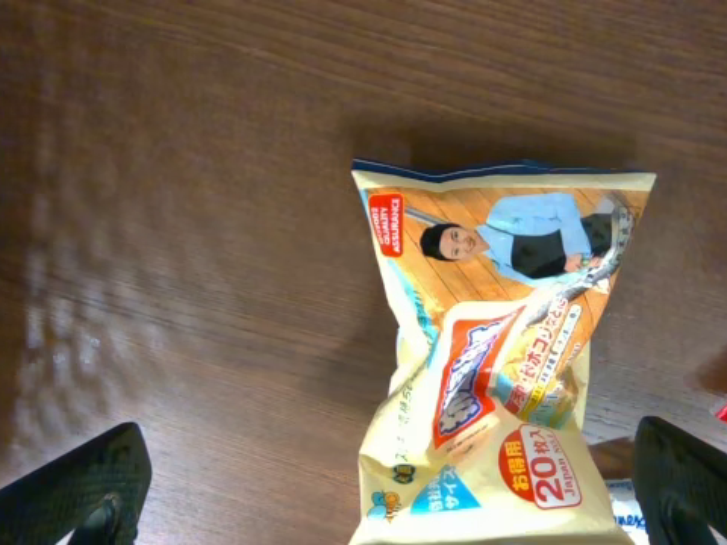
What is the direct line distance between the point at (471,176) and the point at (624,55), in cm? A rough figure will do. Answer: The segment joining the point at (471,176) and the point at (624,55) has a length of 9 cm.
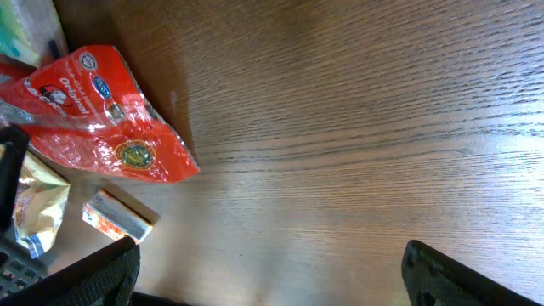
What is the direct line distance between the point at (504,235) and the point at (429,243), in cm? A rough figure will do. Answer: The segment joining the point at (504,235) and the point at (429,243) has a length of 4 cm.
